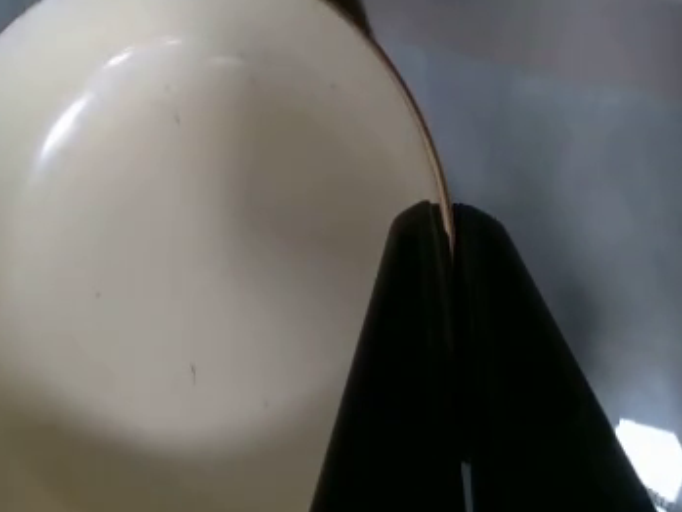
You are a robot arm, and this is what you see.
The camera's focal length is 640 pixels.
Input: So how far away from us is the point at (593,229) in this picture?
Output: 0.672m
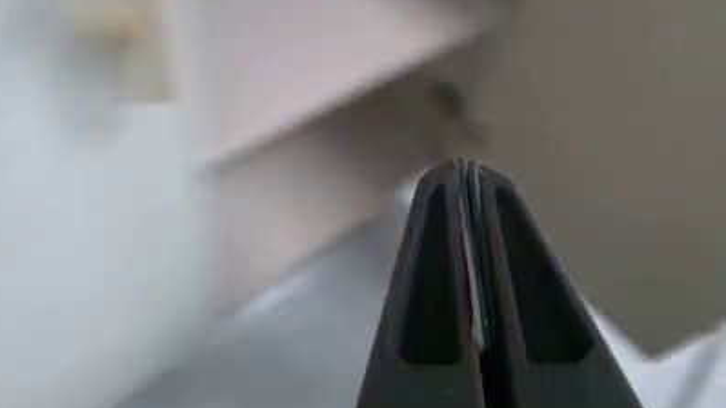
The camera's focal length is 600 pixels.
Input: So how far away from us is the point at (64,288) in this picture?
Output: 0.452m
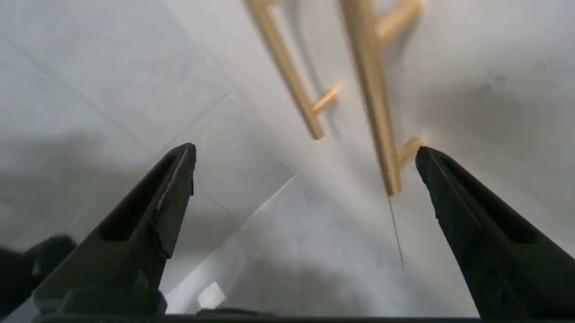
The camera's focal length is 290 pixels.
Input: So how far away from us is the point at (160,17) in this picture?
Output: 0.501m
